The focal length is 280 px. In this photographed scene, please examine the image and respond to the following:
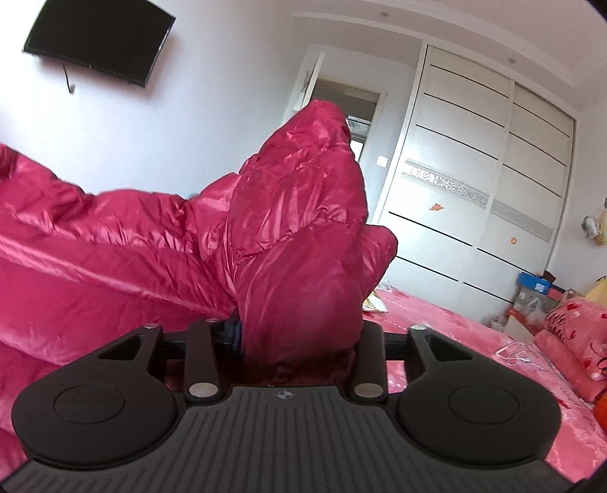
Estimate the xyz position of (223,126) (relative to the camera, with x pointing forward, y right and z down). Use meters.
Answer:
(1.850, -0.547, -0.913)

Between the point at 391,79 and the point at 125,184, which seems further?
the point at 391,79

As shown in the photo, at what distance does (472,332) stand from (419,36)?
2.259 meters

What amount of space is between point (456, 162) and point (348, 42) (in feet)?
4.878

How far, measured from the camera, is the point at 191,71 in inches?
53.24

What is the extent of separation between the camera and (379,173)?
230.7 cm

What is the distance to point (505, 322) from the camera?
5.205 ft

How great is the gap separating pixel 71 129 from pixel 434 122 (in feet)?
7.720

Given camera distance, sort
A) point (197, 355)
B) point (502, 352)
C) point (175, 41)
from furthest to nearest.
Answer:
point (175, 41)
point (502, 352)
point (197, 355)

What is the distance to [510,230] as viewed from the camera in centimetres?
177.2

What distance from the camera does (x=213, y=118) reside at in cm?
173.3

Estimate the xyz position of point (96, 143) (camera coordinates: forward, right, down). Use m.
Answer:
(1.054, -1.001, -0.541)

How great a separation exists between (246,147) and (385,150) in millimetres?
1199

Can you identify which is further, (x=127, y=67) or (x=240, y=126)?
(x=240, y=126)

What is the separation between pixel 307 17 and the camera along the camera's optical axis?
6.062ft

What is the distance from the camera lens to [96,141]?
104.7 centimetres

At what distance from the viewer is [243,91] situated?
1.848 meters

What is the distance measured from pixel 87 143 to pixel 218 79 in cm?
98.9

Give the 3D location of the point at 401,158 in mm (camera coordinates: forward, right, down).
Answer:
(1984, 794, -724)

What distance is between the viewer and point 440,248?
6.524 ft

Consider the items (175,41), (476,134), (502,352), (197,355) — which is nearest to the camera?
(197,355)

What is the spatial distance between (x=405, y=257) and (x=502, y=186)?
101.5 cm

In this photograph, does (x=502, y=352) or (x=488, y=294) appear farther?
(x=488, y=294)
